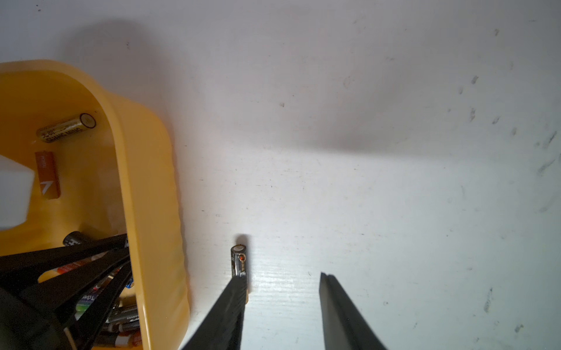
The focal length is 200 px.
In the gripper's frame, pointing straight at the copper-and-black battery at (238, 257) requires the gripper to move down.
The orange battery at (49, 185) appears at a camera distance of 185 millimeters.
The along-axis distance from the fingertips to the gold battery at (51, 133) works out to 108 millimeters.
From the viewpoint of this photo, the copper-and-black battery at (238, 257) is 169 millimeters away.
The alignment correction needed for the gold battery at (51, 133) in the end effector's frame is 206 millimeters left and 40 millimeters up.
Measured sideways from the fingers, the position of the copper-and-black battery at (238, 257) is 36 millimeters left.
